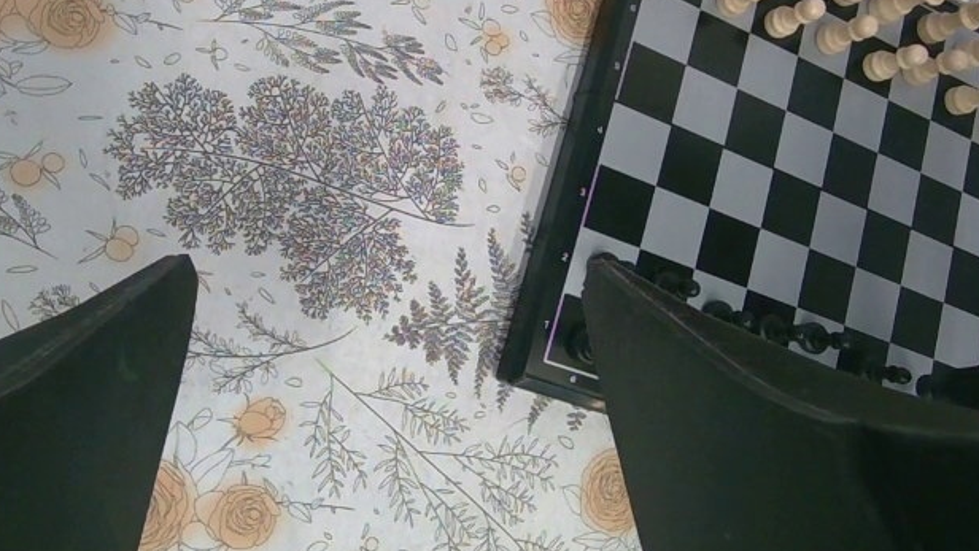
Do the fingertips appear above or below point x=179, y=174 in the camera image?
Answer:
below
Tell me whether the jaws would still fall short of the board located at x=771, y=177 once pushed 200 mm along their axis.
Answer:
no
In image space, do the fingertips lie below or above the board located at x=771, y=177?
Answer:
below
